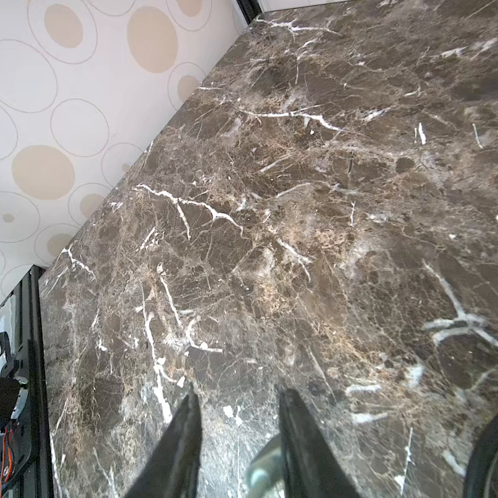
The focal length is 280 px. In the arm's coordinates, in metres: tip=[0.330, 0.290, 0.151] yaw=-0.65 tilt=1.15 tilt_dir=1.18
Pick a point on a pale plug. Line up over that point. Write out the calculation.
Pale plug: pixel (263, 470)
Where the gripper would land: (341, 429)
Gap right in the image ~ -0.062 m
Gap up in the image ~ -0.021 m
Image right, in the arm's axes = (cos(yaw), sin(yaw)) = (cos(-0.65), sin(-0.65)) = (0.796, -0.605)
Image up, in the arm's axes = (-sin(yaw), cos(yaw)) = (0.605, 0.796)
Move = gap right * image right + gap up * image up = -0.062 * (0.796, -0.605) + (-0.021) * (0.605, 0.796) = (-0.062, 0.021) m
Goal = tip + move = (0.330, 0.290) + (-0.062, 0.021) = (0.268, 0.311) m
Distance to move = sqrt((-0.062)**2 + 0.021**2) = 0.065 m
Lined up before moving (within 0.02 m)? 0.065 >= 0.02, so no
